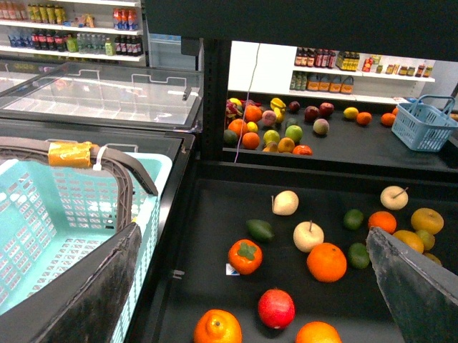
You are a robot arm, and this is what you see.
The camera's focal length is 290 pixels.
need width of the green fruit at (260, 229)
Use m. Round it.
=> 0.06 m, roughly.
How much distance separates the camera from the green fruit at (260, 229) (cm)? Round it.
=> I'd estimate 82 cm.
